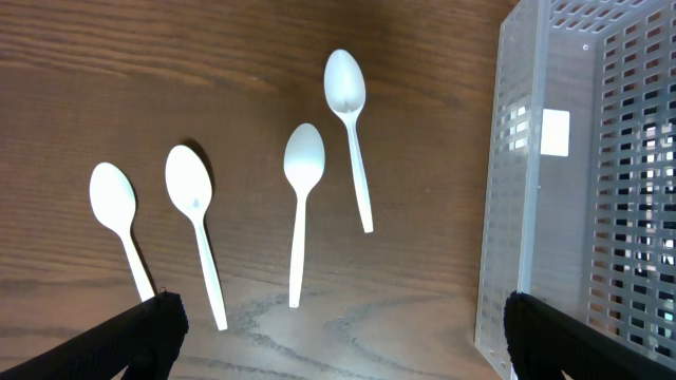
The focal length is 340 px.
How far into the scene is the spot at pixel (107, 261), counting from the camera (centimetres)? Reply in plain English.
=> Seen from the camera, the spot at pixel (107, 261) lies at a depth of 30.6cm.
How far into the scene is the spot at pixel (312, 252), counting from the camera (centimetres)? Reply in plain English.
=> Seen from the camera, the spot at pixel (312, 252) lies at a depth of 31.7cm.
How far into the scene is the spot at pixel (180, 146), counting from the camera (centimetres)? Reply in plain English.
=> Seen from the camera, the spot at pixel (180, 146) lies at a depth of 30.4cm.
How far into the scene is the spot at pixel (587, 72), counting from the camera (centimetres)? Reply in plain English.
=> Seen from the camera, the spot at pixel (587, 72) lies at a depth of 34.0cm.
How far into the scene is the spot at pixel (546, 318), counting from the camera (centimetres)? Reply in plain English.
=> Seen from the camera, the spot at pixel (546, 318) lies at a depth of 7.7cm.
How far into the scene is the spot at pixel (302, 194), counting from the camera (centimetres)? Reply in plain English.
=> Seen from the camera, the spot at pixel (302, 194) lies at a depth of 31.8cm.
